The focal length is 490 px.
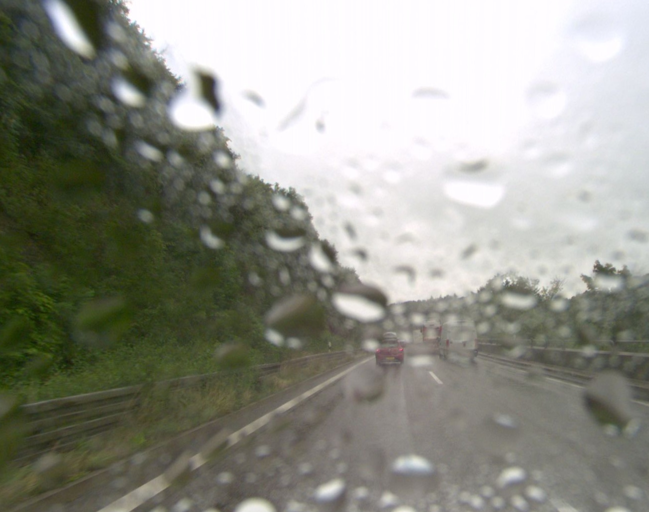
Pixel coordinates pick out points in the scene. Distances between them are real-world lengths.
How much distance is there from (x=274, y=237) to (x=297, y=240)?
37.4ft

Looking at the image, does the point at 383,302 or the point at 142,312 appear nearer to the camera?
the point at 142,312

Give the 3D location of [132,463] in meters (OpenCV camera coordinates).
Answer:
(-2.29, 2.49, 5.87)

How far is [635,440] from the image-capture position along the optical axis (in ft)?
20.1

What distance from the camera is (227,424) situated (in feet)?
28.5

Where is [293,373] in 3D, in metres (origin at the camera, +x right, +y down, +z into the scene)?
(-1.08, 4.23, 17.37)

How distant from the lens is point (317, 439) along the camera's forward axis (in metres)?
7.13

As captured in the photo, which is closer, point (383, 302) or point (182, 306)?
point (182, 306)

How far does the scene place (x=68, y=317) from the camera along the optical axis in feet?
41.8

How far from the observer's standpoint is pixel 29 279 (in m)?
11.7

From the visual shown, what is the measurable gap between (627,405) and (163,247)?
17056 mm

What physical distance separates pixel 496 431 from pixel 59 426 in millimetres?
6107

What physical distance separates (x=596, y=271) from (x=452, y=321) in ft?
50.7

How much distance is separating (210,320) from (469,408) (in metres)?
14.3

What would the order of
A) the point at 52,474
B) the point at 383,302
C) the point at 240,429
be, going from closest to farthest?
the point at 52,474, the point at 240,429, the point at 383,302

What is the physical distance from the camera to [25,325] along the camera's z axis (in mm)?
11412

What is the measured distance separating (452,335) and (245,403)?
2065cm

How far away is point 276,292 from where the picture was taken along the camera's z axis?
39099 mm

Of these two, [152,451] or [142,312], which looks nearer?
[152,451]

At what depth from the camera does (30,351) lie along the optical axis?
10.9 m

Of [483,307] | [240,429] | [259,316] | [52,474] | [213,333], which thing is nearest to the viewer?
[52,474]

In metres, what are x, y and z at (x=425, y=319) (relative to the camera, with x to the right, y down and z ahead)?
(13.10, 8.02, 60.51)

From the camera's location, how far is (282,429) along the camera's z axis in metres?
8.17
